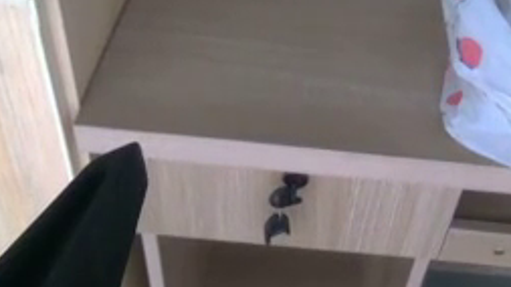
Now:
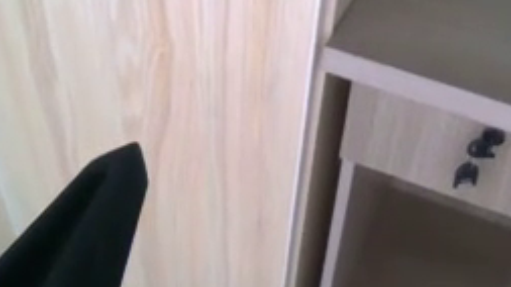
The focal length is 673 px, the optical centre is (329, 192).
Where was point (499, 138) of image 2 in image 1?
[302, 181]
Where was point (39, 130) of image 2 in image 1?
out of view
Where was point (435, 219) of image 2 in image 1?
hidden
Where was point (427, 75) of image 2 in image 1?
[203, 132]
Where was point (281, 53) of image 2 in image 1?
[24, 141]
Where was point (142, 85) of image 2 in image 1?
out of view
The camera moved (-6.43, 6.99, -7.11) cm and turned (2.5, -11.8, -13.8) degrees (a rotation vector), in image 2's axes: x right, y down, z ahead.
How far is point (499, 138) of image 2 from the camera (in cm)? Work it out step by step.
In image 1: (302, 181)
Lens distortion: small
Without the rotation = (302, 181) rotated by (-2.5, 11.8, 13.8) degrees = (440, 221)
Shift in y = 221 - 138 = 83 px
Pixels from centre = 221 - 192 = 29 px
Depth = (focal length · move down - pixels from centre · move ahead) / shift = (673 · 6.99 - 29 · (-7.11)) / 83 = (4704.27 - (-206.19)) / 83 = 4910.46 / 83 = 59.2 cm
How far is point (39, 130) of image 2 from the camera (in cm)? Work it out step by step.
In image 1: out of view, so can't triangulate
Estimated depth ≈ 78.8 cm
